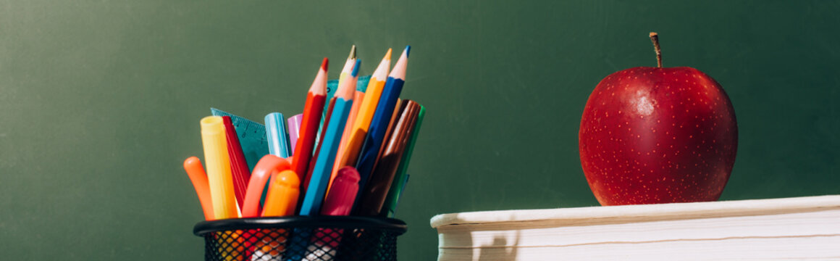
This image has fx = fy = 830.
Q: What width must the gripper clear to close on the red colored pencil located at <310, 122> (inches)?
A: approx. 0.3 inches
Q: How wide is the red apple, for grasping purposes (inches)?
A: approx. 3.4 inches
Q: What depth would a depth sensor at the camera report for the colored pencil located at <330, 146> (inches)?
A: approx. 13.1 inches
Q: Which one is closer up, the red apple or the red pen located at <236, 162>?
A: the red pen
